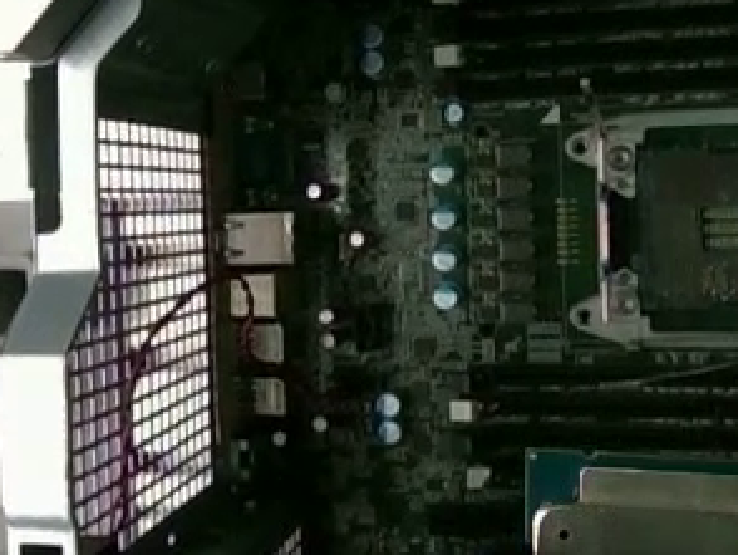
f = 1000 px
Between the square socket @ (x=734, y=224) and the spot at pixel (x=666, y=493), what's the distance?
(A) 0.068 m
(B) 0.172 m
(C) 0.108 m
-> B
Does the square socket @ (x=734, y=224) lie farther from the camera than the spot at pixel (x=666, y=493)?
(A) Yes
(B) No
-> A
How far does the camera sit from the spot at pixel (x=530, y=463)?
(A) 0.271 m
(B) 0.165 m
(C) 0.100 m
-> B
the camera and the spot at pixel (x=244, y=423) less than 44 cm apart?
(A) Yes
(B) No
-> A
